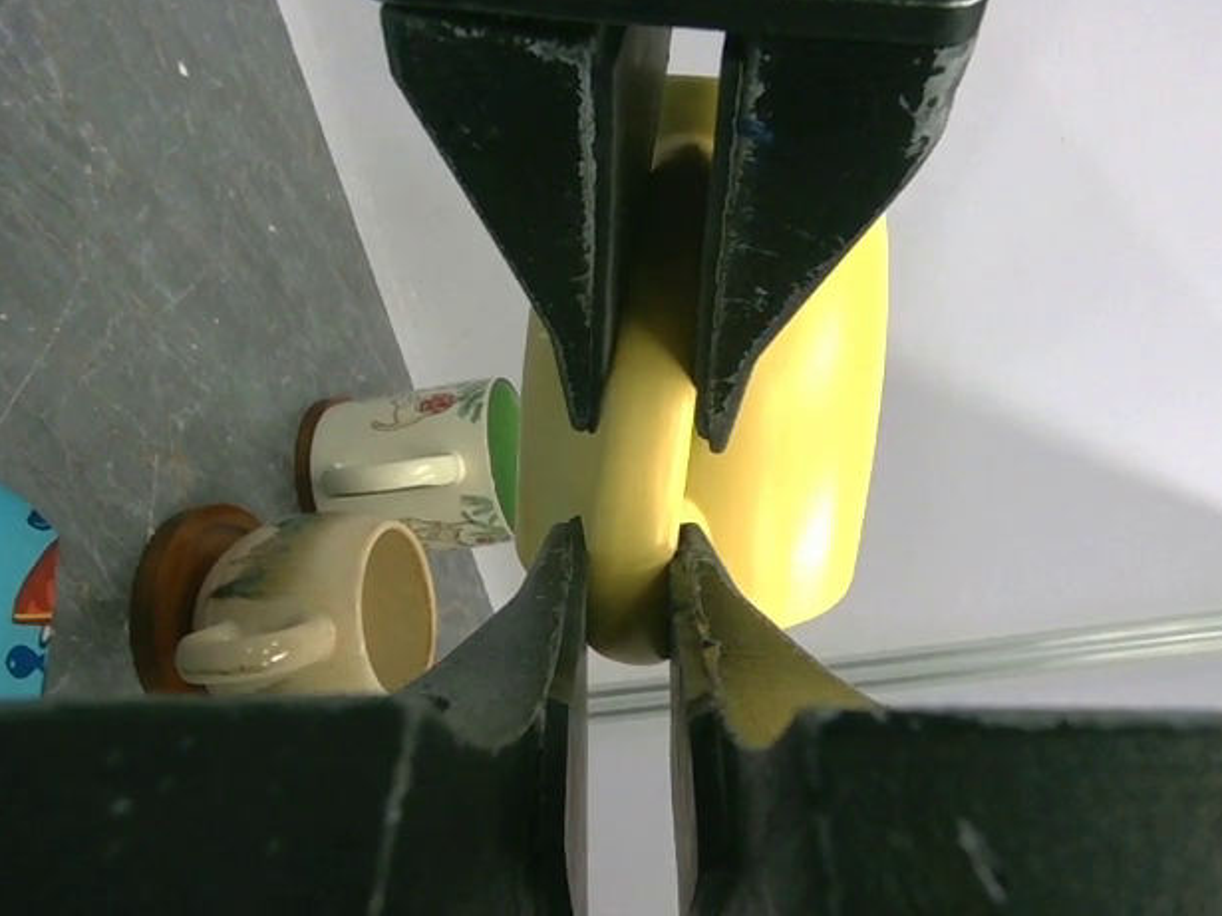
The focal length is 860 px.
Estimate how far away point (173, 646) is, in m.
0.365
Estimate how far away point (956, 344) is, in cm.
71.3
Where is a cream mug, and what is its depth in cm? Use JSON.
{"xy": [316, 599], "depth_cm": 35.5}
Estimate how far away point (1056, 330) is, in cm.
70.5
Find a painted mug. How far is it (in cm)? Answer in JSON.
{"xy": [404, 458], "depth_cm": 48.6}
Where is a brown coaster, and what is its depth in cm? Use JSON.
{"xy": [199, 533], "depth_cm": 39.7}
